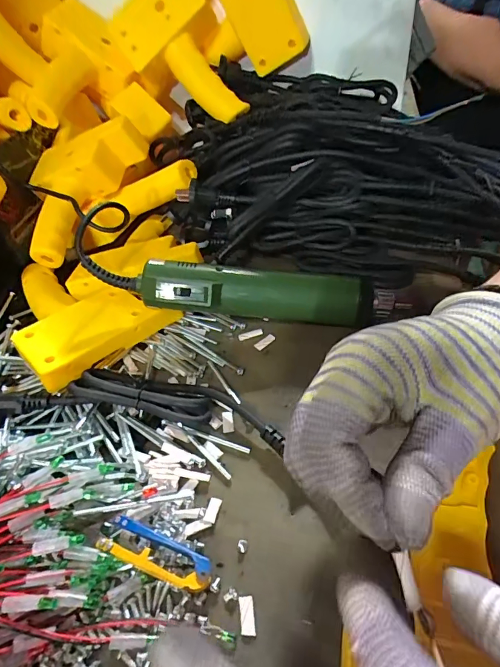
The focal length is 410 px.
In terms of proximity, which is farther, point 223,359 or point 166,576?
point 223,359

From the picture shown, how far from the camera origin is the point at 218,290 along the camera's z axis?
0.316 meters

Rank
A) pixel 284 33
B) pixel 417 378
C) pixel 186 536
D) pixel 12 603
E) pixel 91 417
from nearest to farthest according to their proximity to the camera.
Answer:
pixel 417 378
pixel 12 603
pixel 186 536
pixel 91 417
pixel 284 33

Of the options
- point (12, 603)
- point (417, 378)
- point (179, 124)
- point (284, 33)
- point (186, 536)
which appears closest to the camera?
point (417, 378)

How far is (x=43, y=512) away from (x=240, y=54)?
0.465 meters

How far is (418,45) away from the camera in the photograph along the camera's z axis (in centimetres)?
46.3

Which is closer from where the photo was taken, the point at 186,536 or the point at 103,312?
the point at 186,536

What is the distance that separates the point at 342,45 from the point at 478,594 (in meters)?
0.575

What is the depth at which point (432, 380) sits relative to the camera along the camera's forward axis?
0.169 meters

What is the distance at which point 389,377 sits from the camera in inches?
6.51

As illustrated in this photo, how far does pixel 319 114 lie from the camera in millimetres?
360

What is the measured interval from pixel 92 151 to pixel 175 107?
0.169 meters

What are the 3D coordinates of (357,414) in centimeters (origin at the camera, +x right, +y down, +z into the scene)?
(4.2, 3.2, 16.1)

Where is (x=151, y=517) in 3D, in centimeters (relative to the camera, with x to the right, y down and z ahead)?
(-6.1, 11.5, 25.6)

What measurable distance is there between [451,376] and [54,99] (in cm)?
42.4

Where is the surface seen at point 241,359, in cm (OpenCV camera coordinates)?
(-0.7, 2.2, 34.2)

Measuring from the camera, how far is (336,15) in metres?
0.434

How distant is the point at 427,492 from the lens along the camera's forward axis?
0.512 ft

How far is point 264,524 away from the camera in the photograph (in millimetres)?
246

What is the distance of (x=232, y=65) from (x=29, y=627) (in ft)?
1.664

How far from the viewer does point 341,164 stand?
1.278 ft

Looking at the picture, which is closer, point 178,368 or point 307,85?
point 178,368

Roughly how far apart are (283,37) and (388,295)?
28.0cm
